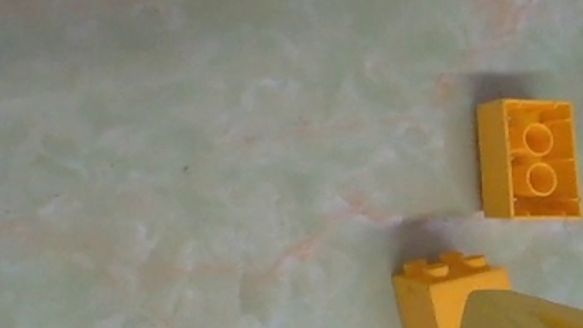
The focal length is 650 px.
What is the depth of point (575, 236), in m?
0.28
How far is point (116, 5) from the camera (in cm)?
26.6
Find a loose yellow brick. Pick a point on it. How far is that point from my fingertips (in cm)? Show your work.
Where the fingertips would meet: at (212, 280), depth ≈ 9.5 cm
Loose yellow brick: at (530, 159), depth ≈ 26.2 cm
Forward = object depth - fingertip depth = 26.2 - 9.5 = 16.7 cm
Right of the fingertips ≈ 13.1 cm
Down from the fingertips ≈ 0.4 cm
Straight-line distance = √(forward² + right² + down²) = √(16.7² + 13.1² + 0.4²) = 21.2 cm
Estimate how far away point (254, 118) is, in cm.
26.7
